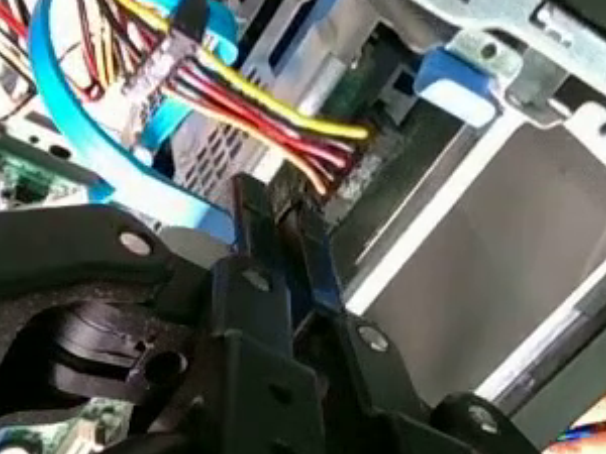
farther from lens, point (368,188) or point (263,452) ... point (368,188)
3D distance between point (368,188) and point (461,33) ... 40 mm
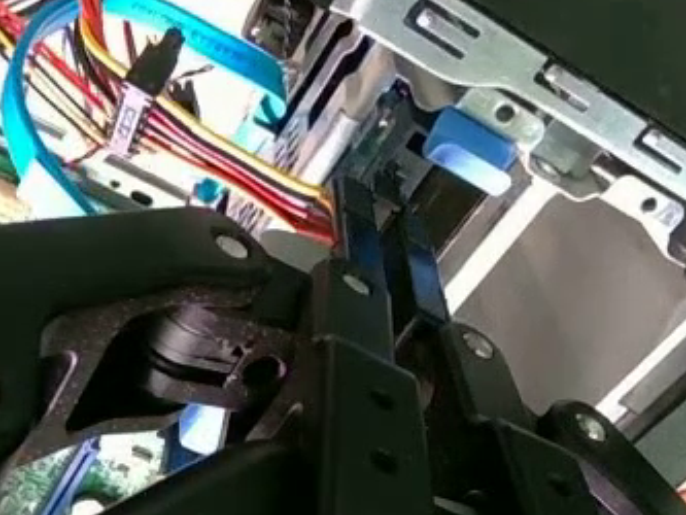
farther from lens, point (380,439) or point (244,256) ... point (244,256)
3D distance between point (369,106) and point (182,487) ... 102 mm
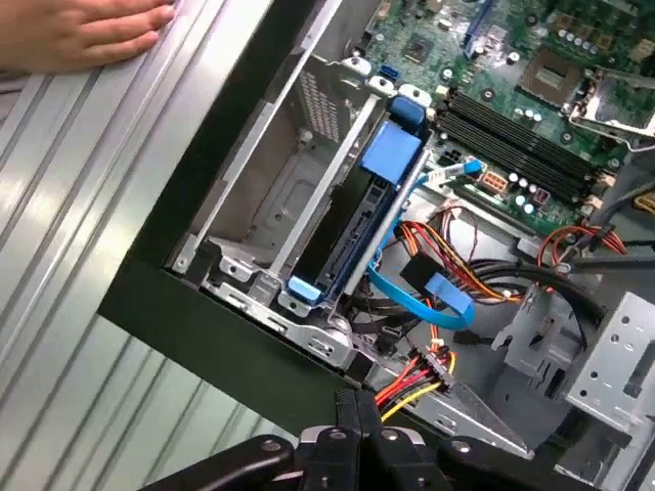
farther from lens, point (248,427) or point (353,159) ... point (248,427)
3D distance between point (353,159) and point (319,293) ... 73 mm
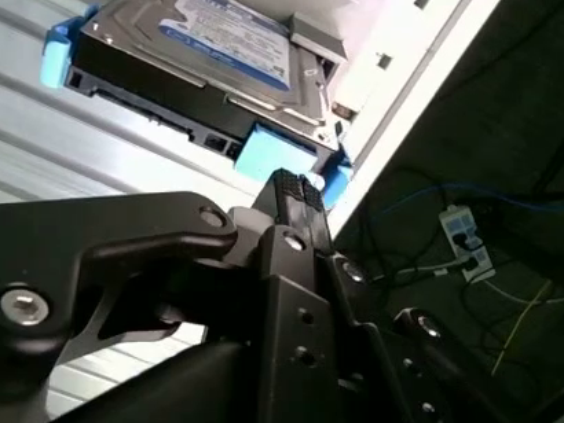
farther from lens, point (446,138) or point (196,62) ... point (446,138)
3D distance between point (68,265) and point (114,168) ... 317 mm
